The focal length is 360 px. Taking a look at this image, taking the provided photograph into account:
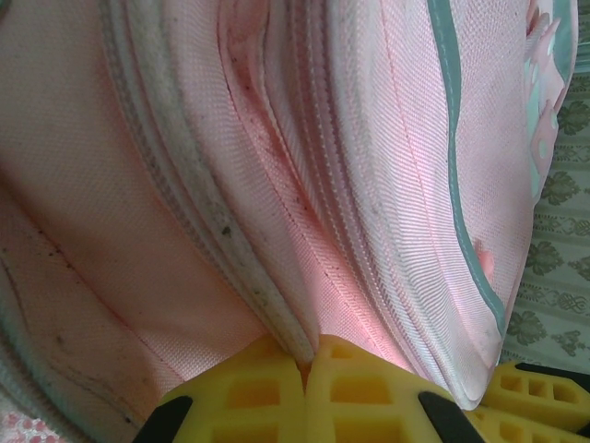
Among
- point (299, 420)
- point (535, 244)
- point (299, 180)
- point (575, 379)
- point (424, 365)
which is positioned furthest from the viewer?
point (535, 244)

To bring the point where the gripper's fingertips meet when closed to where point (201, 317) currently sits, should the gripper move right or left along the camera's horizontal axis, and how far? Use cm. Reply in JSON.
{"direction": "left", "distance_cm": 2.5}

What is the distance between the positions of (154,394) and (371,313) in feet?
0.192

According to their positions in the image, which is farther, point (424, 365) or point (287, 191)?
point (424, 365)

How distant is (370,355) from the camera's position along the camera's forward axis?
0.258 feet

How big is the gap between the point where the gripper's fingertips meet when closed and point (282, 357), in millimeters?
20

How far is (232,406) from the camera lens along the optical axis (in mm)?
63

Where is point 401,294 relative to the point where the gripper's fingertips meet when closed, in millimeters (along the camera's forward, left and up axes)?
(4, -26, 15)

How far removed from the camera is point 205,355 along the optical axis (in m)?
0.089

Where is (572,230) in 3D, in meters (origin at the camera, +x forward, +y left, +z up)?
(0.672, -0.520, -0.015)

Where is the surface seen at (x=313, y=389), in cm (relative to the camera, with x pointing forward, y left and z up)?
(6.5, -0.3, -3.0)

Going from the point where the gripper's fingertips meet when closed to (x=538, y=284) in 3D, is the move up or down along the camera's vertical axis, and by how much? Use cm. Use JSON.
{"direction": "down", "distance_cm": 8.8}

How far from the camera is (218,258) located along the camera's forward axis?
0.071m

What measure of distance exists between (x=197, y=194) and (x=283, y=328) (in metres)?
0.033

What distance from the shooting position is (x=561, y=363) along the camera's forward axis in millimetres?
650

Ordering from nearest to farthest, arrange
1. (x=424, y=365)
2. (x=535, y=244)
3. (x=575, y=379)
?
1. (x=424, y=365)
2. (x=575, y=379)
3. (x=535, y=244)

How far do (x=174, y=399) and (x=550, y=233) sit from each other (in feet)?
2.677

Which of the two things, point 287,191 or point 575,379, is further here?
point 575,379

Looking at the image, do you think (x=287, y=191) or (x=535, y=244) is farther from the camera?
(x=535, y=244)

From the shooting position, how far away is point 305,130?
0.241 ft

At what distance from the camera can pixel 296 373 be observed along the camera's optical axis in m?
0.070

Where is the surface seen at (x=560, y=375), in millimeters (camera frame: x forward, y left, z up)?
(190, -140, -82)

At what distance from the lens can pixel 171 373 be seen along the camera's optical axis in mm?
88

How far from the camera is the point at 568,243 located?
673 mm

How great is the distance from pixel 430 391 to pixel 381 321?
0.118ft

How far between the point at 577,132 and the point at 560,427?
72.1 centimetres

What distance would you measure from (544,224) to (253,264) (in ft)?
2.643
